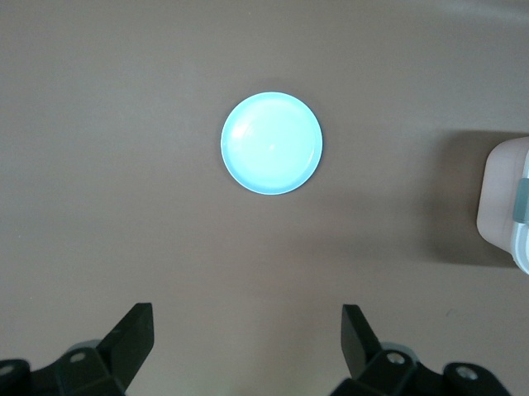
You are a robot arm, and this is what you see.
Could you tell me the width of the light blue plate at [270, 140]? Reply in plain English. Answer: 0.188 meters or so.
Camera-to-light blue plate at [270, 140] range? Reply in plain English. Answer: It's 0.602 meters away.
